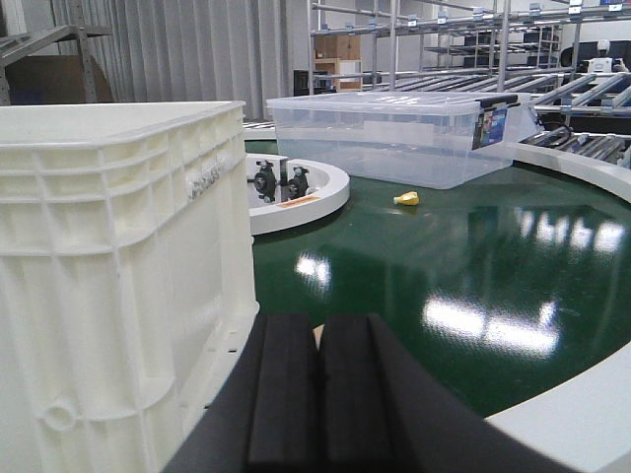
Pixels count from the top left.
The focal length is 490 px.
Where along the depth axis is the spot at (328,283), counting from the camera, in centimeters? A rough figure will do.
around 61 cm

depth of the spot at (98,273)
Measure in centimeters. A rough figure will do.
around 23 cm

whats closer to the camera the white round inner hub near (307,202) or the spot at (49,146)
the spot at (49,146)

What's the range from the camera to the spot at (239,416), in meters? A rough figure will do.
around 0.08 m

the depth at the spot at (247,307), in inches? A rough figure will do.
around 20 in

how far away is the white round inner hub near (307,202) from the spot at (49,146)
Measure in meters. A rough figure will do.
around 0.64 m

